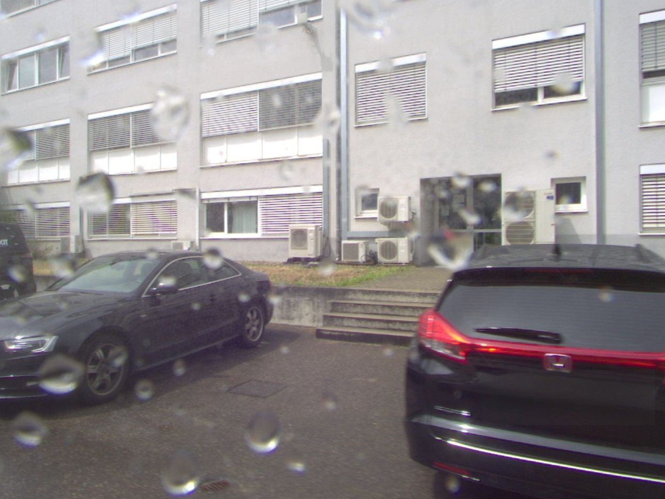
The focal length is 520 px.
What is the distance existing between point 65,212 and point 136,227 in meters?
5.55

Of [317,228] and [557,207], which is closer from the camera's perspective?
[557,207]

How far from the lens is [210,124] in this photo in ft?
52.9

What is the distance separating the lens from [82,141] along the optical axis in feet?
60.3

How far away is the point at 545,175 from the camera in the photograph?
41.0 ft

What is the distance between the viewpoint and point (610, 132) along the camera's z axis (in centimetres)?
1200

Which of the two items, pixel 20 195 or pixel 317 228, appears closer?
pixel 317 228

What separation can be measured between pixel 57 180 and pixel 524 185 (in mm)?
16414

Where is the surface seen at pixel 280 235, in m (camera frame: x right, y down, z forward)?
(-1.58, -0.39, 15.32)

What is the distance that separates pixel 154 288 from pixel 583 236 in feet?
33.1

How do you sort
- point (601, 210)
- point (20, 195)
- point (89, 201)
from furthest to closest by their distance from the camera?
point (20, 195) → point (89, 201) → point (601, 210)

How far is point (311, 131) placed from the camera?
14876 millimetres

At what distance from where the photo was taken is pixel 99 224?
19.7 metres

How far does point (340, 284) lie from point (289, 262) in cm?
542

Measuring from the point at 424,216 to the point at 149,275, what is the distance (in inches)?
374

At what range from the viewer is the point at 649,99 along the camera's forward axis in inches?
467

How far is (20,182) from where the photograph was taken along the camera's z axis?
2002 centimetres

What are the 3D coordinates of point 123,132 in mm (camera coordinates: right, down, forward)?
(-7452, -4024, 17600)

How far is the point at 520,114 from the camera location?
12640 mm

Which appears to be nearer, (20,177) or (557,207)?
(557,207)

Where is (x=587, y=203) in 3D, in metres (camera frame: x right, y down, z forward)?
(5.58, -1.00, 12.29)

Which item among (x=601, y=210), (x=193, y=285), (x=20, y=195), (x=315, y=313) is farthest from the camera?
(x=20, y=195)

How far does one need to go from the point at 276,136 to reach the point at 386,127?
11.1 ft
